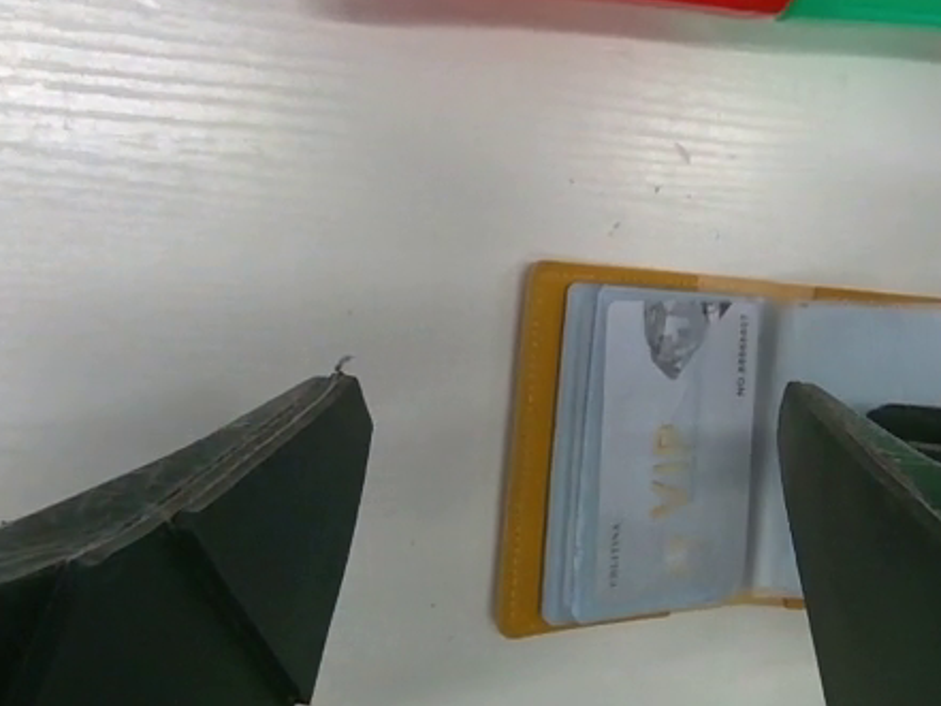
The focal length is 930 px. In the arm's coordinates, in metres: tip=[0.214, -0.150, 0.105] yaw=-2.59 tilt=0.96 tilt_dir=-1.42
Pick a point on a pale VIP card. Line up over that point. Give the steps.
Pale VIP card: pixel (681, 342)
Going straight down, the gripper lands at: (392, 346)
Error right in the picture ≈ 0.086 m
Error up in the picture ≈ -0.001 m
Picture right, in the arm's axes = (cos(yaw), sin(yaw)) = (cos(-2.59), sin(-2.59)) = (-0.852, -0.524)
Picture up, in the arm's axes = (-sin(yaw), cos(yaw)) = (0.524, -0.852)
Move = error right × picture right + error up × picture up = 0.086 × (-0.852, -0.524) + (-0.001) × (0.524, -0.852) = (-0.074, -0.044) m
New position = tip + move = (0.214, -0.150) + (-0.074, -0.044) = (0.140, -0.194) m
Length of the move = √((-0.074)² + (-0.044)²) = 0.086 m
Lined up already (within 0.02 m)? 0.086 ≥ 0.02, so no
